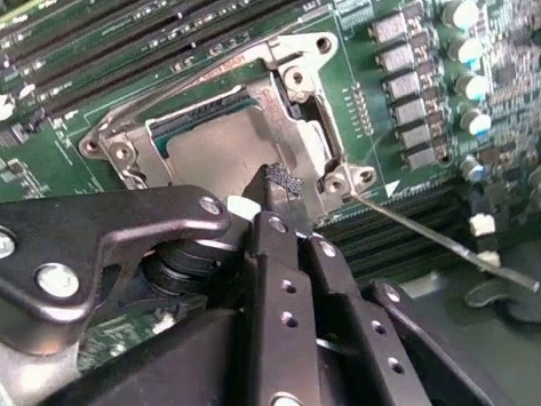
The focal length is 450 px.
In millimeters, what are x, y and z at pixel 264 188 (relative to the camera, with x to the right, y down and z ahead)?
(-2, -5, 145)

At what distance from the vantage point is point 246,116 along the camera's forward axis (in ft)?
0.530

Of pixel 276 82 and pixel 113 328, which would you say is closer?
pixel 276 82

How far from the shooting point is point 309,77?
0.160 m

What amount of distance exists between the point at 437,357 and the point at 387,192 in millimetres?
100

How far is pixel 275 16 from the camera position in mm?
153

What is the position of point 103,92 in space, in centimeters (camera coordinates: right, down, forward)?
(-5.9, -3.9, 15.8)

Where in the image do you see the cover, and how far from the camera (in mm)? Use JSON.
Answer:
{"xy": [310, 137], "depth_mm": 160}

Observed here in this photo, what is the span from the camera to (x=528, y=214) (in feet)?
0.677

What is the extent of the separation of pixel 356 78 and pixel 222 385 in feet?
0.422

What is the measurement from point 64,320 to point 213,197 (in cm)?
5.9

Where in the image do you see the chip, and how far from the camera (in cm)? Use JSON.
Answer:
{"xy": [213, 154], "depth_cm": 16.9}

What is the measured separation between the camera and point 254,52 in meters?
0.159

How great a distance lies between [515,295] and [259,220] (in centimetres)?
13.6

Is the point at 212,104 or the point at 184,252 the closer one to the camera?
the point at 184,252

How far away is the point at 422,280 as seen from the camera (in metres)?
0.221

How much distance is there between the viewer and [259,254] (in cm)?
10.2

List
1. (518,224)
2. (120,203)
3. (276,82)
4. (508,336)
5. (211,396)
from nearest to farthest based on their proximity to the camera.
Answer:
(211,396), (120,203), (276,82), (508,336), (518,224)

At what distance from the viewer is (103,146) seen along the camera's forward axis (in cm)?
16.7
